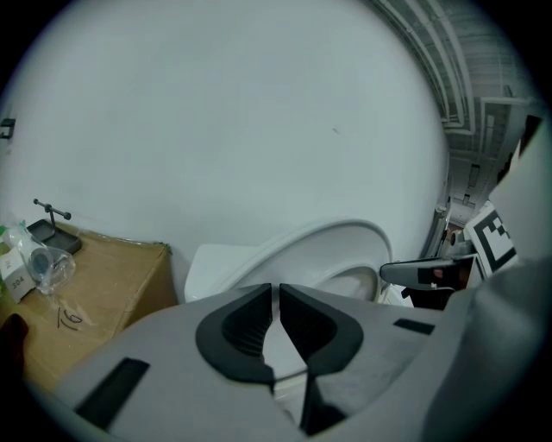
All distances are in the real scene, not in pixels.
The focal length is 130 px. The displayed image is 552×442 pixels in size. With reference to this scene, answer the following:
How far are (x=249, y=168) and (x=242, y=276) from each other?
9.68 inches

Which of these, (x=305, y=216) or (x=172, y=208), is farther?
(x=305, y=216)

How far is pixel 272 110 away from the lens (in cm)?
25.7

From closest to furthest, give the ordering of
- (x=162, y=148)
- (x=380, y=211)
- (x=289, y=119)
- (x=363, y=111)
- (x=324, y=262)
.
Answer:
(x=324, y=262)
(x=162, y=148)
(x=289, y=119)
(x=363, y=111)
(x=380, y=211)

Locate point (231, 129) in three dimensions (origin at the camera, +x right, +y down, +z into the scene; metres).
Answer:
(-0.095, -0.201, 0.244)

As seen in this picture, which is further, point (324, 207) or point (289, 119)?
point (324, 207)

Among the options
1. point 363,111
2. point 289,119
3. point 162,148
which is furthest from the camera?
point 363,111

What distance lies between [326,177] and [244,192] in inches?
9.29

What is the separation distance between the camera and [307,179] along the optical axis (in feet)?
1.105

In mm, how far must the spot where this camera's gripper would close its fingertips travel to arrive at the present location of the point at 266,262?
23

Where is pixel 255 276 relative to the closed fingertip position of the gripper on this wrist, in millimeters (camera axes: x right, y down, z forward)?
(-25, -3, 1)

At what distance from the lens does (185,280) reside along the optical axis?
308 millimetres

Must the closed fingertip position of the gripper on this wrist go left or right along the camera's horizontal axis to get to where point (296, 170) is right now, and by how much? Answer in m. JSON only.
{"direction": "right", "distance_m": 0.046}

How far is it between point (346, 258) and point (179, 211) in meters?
0.328

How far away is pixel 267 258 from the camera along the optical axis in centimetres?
11.1

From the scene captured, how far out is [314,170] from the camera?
1.103 feet

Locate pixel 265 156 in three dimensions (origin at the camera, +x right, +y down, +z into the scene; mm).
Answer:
(-23, -150, 286)

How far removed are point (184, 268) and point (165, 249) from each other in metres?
0.079

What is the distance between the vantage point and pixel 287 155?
0.302 m

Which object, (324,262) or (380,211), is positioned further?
(380,211)

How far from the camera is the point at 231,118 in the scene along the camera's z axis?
0.775 feet

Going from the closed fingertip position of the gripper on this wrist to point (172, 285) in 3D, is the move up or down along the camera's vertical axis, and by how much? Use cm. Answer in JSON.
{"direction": "down", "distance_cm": 13.0}

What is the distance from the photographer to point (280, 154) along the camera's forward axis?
29.5 cm

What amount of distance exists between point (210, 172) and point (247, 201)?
0.108 metres

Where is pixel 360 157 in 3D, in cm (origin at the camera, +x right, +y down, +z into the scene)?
(29.2, -21.8, 37.6)

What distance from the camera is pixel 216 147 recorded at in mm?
246

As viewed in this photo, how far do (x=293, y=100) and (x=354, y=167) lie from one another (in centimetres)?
27.8
